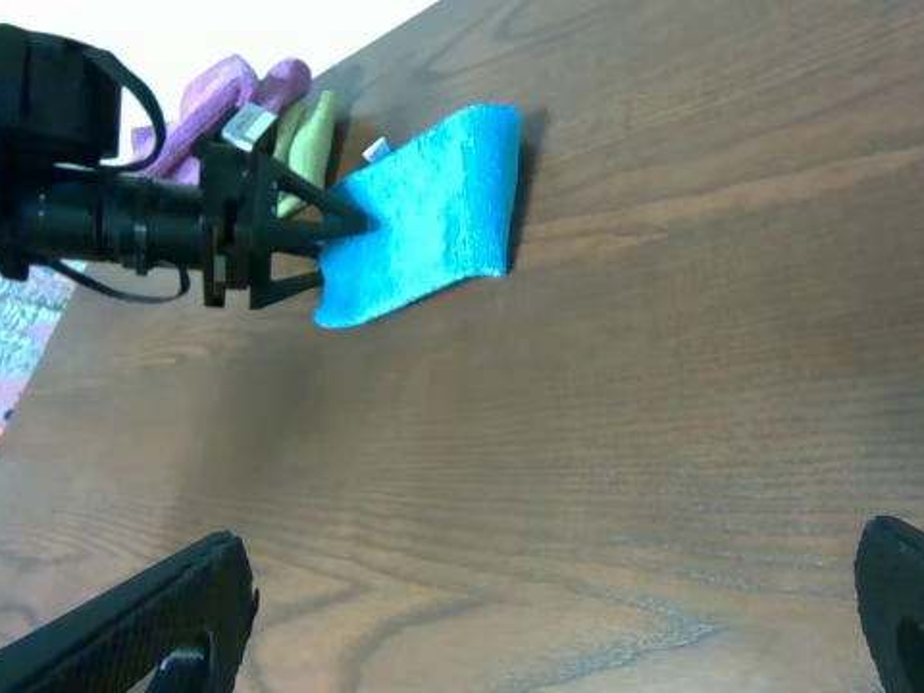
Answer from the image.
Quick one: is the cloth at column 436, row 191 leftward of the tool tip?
Yes

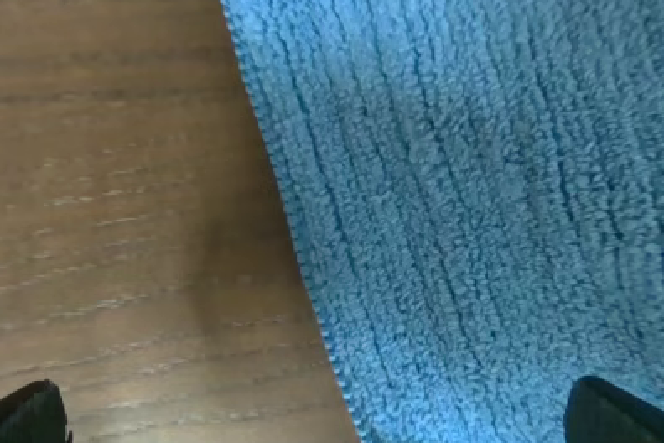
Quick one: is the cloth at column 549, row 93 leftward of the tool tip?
No

